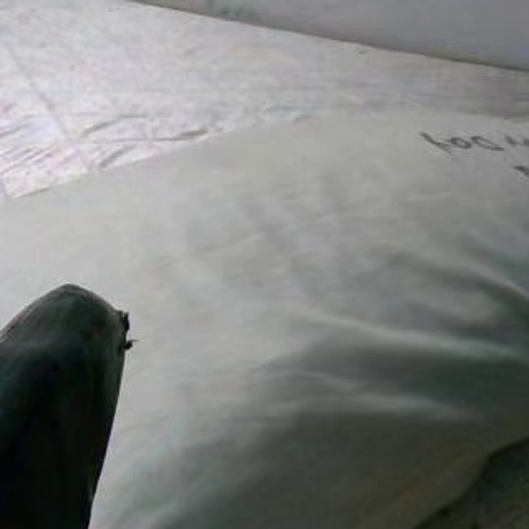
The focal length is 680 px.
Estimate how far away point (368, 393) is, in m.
0.283
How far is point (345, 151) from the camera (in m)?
0.418
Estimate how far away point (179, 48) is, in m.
1.222
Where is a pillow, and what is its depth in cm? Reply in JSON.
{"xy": [352, 294], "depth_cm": 31.5}
